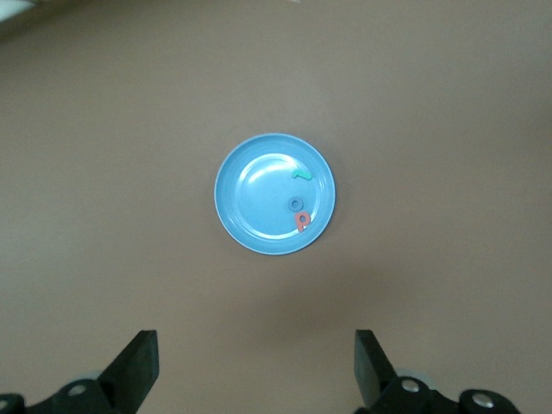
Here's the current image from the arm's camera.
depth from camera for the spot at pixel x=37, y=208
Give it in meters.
Looks like 0.597 meters.

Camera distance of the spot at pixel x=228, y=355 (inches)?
23.3 inches, roughly.

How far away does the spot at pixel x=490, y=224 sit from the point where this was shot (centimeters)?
55.0 centimeters or so.

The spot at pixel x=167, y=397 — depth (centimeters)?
Roughly 60.5 centimeters from the viewpoint.

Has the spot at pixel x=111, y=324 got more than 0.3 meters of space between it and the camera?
yes

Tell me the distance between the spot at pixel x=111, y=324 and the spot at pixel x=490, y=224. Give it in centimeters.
Approximately 68.2 centimeters.

